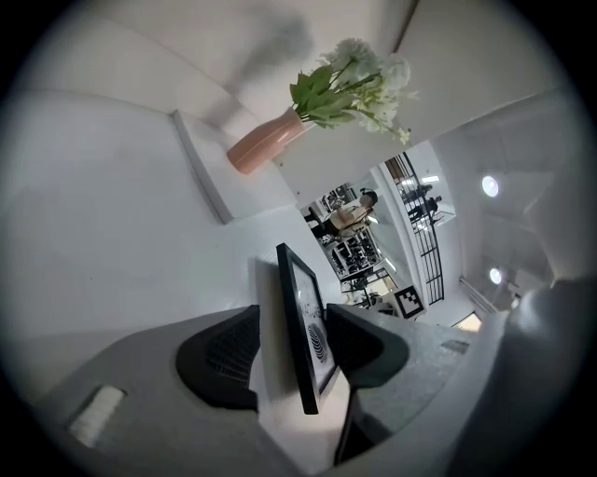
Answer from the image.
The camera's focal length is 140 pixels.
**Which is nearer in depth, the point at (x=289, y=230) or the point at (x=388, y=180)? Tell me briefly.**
It looks like the point at (x=289, y=230) is nearer.

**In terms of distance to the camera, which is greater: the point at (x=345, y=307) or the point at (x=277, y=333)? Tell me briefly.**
It would be the point at (x=277, y=333).

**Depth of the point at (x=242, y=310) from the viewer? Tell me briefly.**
Roughly 0.074 meters.

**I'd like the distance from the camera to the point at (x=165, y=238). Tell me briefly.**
Roughly 0.088 meters from the viewpoint.

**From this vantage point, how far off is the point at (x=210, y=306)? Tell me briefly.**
0.098 meters, roughly.

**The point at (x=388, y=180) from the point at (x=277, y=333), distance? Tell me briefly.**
Just about 4.803 meters.

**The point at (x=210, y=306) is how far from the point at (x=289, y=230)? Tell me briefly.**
~0.262 meters

